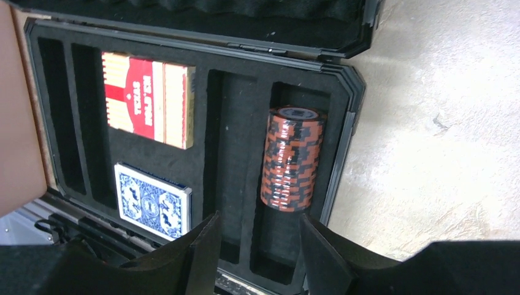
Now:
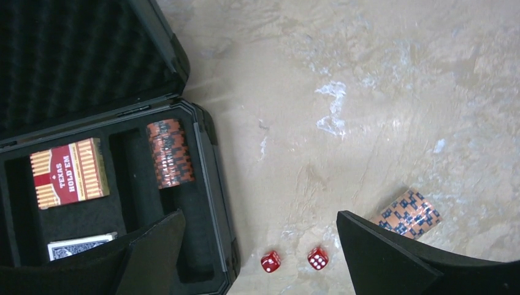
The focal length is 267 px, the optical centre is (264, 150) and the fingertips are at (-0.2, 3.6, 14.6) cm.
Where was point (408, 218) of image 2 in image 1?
out of view
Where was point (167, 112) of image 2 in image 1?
[312, 74]
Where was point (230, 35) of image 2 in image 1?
out of view
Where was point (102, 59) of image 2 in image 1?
out of view
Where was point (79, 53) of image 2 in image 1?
out of view
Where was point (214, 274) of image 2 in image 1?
[292, 281]
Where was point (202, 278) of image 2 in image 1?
[274, 274]
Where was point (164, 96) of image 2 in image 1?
[319, 49]
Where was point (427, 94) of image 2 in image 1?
out of view
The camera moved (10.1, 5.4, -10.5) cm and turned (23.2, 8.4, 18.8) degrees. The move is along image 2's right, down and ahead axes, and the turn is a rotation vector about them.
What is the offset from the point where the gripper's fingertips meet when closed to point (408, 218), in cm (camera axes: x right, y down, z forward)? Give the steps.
Match in image 1: out of view, so can't triangulate
Depth by eye: about 25.0 cm
Right of the camera: about 13.7 cm
Down from the camera: about 6.4 cm
From the fingertips = (right, down, depth) - fingertips = (13.7, 6.4, 25.0) - (-0.2, 3.6, 14.6) = (13.9, 2.8, 10.4) cm
Would closing now pinch that exact spot? no
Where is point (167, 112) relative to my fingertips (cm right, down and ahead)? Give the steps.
Match in image 1: (312, 74)
Lens distortion: small
Without the rotation = (312, 74) rotated by (-23.2, -8.4, -18.8) degrees = (263, 178)
Shift in x = 263 - 167 = 96 px
Pixels from centre = 263 - 264 = -1 px
Depth = (focal length * move right - pixels from centre * move ahead) / shift = (267 * 10.1 - (-1) * (-10.5)) / 96 = (2696.7 - 10.5) / 96 = 2686.2 / 96 = 28.0 cm
Right of the camera: about -10.3 cm
Down from the camera: about -4.1 cm
From the fingertips = (right, down, depth) - fingertips = (-10.3, -4.1, 28.0) - (-0.2, 3.6, 14.6) = (-10.1, -7.7, 13.4) cm
Would closing now pinch that exact spot? no
